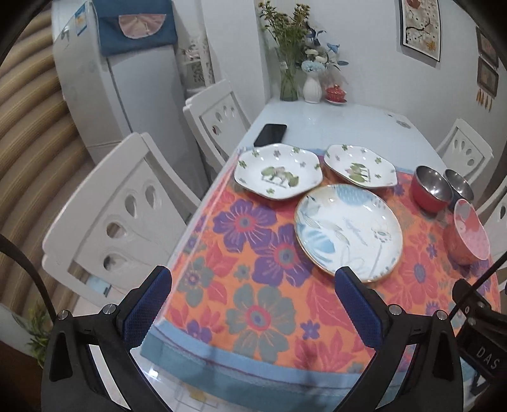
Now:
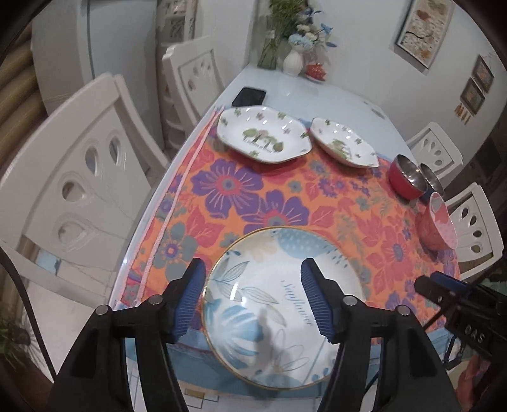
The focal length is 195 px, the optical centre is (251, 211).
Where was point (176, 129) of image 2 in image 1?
[213, 168]
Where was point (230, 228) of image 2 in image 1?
[244, 261]
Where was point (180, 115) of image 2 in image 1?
[210, 160]
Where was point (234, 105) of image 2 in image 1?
[255, 144]
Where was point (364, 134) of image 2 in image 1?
[387, 151]
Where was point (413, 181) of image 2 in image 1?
[437, 192]
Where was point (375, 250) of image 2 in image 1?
[391, 274]
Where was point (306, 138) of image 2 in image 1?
[319, 169]
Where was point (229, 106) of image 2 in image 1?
[251, 147]
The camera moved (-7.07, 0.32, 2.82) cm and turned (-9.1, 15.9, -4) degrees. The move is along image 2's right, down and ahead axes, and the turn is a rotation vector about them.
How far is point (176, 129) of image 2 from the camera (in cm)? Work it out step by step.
In image 1: (213, 168)
Lens distortion: too large to triangulate
Depth by eye ~ 104.5 cm
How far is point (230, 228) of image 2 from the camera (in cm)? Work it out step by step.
In image 1: (244, 261)
Lens distortion: small
With the camera's turn undone = (244, 261) rotated by (9.1, -15.9, 4) degrees = (186, 228)
Shift in x = 186 - 230 = -44 px
Pixels from centre = 186 - 251 = -65 px
Depth = (focal length * move right - pixels from centre * move ahead) / shift = (195 * (-7.07) - (-65) * 2.82) / (-44) = (-1378.65 - (-183.3)) / (-44) = -1195.35 / (-44) = 27.2 cm
